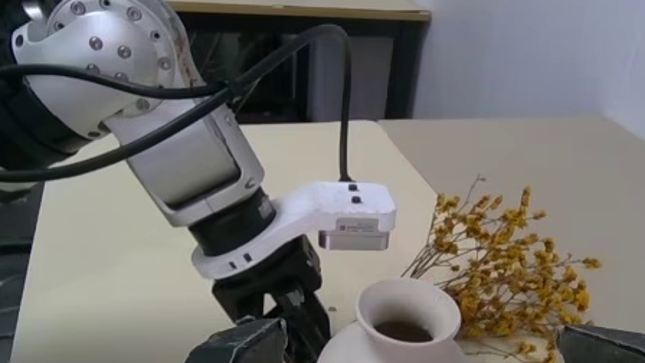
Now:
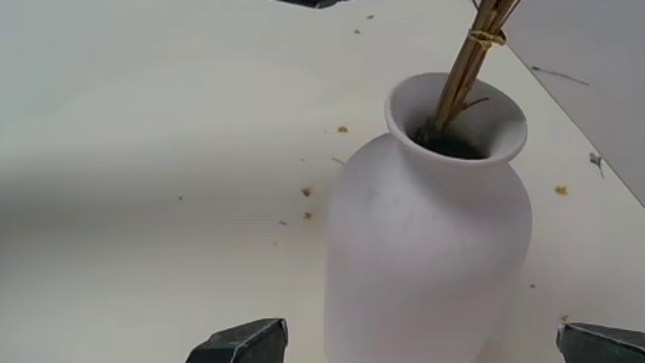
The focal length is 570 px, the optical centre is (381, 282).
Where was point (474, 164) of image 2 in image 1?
[423, 345]
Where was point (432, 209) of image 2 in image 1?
out of view
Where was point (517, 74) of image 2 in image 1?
hidden
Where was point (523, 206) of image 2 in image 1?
out of view
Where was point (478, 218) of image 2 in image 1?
out of view
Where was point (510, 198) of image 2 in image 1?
out of view
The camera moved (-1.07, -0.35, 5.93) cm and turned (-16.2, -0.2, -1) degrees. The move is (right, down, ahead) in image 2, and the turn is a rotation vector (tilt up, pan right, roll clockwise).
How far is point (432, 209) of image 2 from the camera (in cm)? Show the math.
Match in image 1: out of view, so can't triangulate
Estimated depth ~ 18.4 cm
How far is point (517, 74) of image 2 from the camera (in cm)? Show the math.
Match in image 1: hidden, so can't triangulate
Estimated depth ~ 45.3 cm
